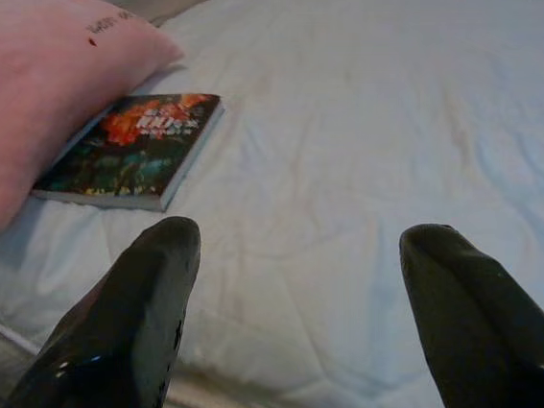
Input: Point [212, 315] is how far from the camera? [cm] Just the number.
Output: 29.9
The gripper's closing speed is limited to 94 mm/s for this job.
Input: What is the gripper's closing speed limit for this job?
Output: 94 mm/s
Input: I want to know how far point [169, 106] is from the book at [131, 149]. [cm] Just the number.
Output: 9.9
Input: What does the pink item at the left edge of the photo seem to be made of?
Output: Soft fabric
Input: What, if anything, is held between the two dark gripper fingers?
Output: The gripper isn't holding anything; its fingers are open and empty.
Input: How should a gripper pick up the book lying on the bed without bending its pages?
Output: Grip it firmly across the spine or closed edges so the covers stay shut, and slide it clear of the pillow first.
Input: what is distance of point [492, 297] to the camera
[cm] Just the number.
Output: 6.6
Input: Tell me the distance from the camera to the book at [131, 149]. [cm] Just the number.
Output: 44.2
